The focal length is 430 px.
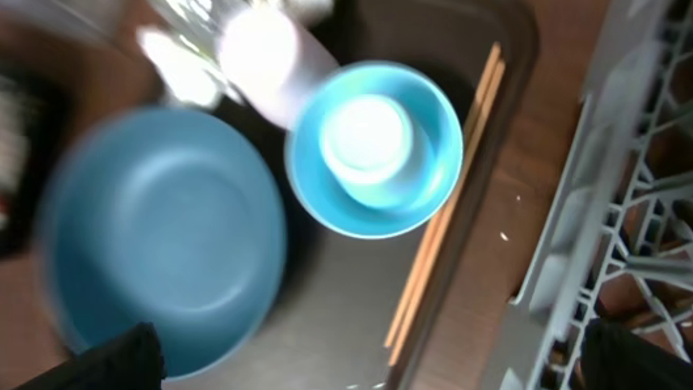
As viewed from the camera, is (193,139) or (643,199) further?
(193,139)

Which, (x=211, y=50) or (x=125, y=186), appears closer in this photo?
(x=211, y=50)

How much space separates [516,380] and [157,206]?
0.998 ft

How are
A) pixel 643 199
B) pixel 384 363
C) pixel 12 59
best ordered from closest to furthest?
pixel 643 199 < pixel 384 363 < pixel 12 59

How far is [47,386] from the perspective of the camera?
0.066m

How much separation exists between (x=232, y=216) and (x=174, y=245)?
5.8cm

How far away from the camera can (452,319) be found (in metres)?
0.307

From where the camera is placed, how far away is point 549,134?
12.11 inches

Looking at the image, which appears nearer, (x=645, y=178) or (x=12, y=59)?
(x=645, y=178)

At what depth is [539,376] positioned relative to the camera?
204 millimetres

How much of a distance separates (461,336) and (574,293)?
0.392 ft

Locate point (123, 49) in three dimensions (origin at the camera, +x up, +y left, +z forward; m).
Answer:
(0.137, 0.209, 0.408)

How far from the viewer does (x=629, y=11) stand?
266 millimetres

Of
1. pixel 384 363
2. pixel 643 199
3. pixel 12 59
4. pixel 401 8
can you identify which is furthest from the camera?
pixel 12 59

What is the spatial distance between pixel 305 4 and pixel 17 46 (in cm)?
32.3

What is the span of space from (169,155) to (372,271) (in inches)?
7.59

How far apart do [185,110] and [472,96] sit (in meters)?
0.220

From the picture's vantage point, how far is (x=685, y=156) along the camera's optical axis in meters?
0.274

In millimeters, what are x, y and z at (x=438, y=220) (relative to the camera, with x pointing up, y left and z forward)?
(-19, -69, 317)

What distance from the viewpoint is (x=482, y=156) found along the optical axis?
31.7cm

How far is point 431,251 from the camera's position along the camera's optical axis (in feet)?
1.033

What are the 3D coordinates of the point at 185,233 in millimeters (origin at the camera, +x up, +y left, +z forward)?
(-33, 135, 362)

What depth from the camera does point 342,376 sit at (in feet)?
1.054
